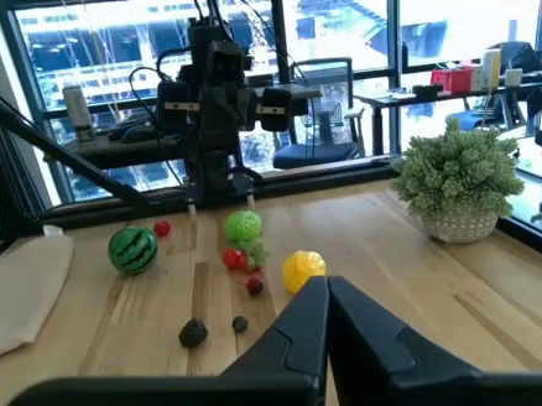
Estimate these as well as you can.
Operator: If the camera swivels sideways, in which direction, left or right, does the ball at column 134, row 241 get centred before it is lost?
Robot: left
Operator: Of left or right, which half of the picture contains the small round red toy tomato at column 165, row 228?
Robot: left
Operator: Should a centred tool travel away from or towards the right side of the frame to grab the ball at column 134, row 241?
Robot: away from
